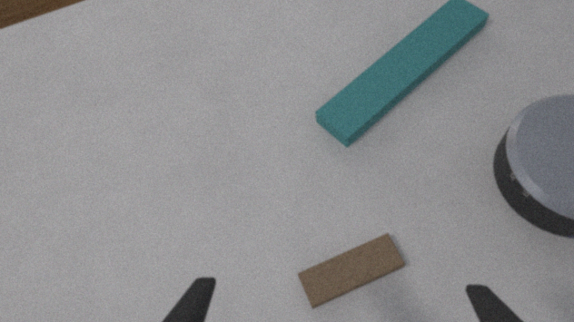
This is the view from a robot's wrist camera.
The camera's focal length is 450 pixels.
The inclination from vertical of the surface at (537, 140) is 90°.
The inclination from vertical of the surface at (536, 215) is 0°.
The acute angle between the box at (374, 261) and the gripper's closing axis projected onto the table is 25°.
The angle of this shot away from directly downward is 29°.
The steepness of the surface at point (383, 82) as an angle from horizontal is 0°.
